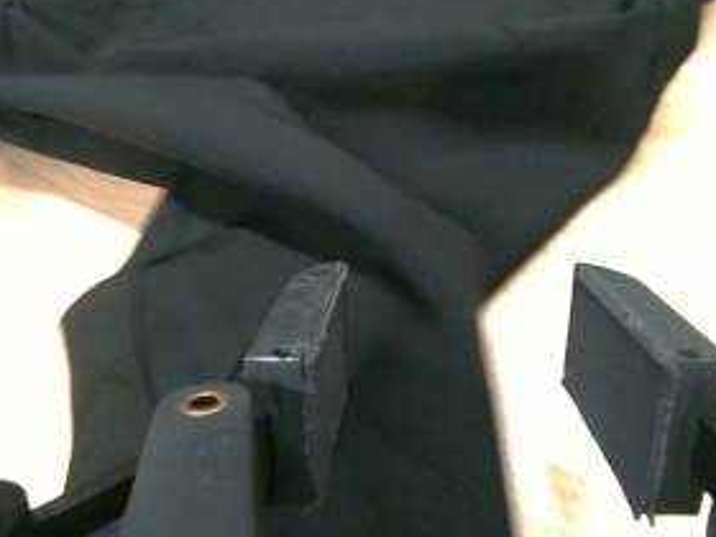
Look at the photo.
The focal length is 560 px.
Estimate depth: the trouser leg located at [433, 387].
13.1 cm or so.
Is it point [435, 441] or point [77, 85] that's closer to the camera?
Point [435, 441], it seems.
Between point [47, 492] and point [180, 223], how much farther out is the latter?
I'd say 4.6 cm.
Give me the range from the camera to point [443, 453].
I'd estimate 11.9 cm.
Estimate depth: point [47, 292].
It's roughly 19.8 cm from the lens.
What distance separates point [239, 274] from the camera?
It's 18.1 cm away.
